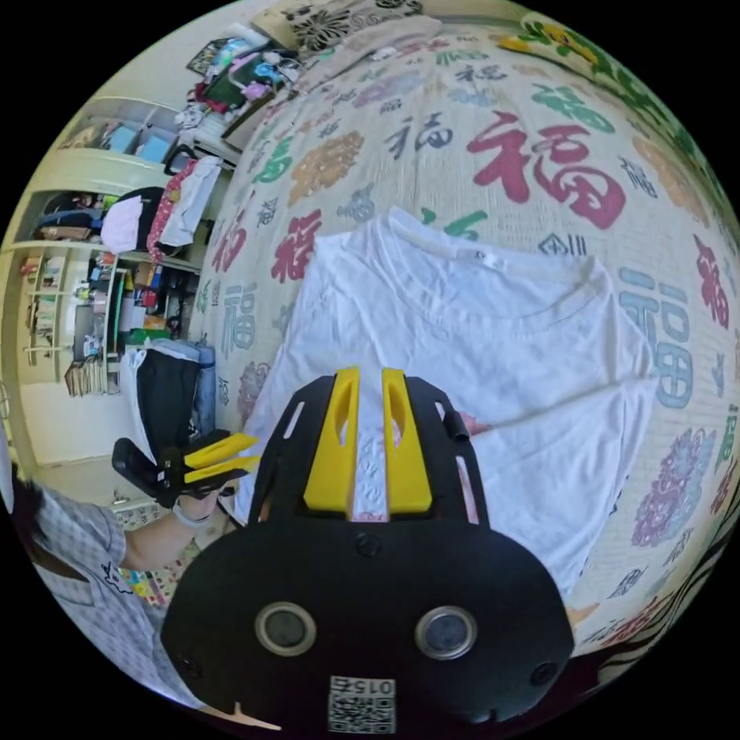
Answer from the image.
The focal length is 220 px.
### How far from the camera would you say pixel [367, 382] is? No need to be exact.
25 cm

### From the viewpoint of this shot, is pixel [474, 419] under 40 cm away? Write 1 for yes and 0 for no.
1

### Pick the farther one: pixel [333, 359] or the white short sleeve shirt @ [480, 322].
pixel [333, 359]

